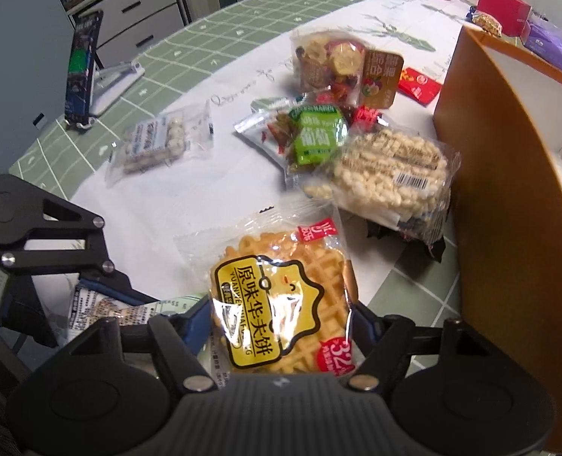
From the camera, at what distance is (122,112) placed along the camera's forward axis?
0.31 m

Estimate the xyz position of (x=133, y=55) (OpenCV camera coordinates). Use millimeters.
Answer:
(-1002, -1180, 1465)

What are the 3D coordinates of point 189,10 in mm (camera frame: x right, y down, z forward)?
(-650, -1550, 1483)

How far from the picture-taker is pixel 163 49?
385mm

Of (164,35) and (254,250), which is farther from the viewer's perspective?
(164,35)

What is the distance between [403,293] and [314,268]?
88 millimetres

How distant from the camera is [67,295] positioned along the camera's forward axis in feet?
0.64

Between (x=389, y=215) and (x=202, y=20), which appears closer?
(x=389, y=215)

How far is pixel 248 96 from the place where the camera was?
0.943 feet

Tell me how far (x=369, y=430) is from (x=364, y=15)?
1.879 feet

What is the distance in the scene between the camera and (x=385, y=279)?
187 millimetres

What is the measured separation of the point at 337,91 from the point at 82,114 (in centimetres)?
32.2

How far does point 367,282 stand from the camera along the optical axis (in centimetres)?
18.7

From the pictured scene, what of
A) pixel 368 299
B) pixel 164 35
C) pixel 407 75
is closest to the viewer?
pixel 368 299

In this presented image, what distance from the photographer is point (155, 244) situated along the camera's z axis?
0.700ft

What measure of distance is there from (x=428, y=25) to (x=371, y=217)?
0.50m

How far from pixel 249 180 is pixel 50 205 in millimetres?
156

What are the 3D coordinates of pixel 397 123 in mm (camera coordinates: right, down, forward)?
(117, -106, 255)

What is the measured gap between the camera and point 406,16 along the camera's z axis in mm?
399

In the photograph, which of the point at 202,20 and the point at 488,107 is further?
the point at 202,20

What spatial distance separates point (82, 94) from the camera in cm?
27.2

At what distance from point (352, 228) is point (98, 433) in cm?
19.7

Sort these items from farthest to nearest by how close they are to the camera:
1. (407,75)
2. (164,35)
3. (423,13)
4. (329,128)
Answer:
(164,35)
(423,13)
(407,75)
(329,128)
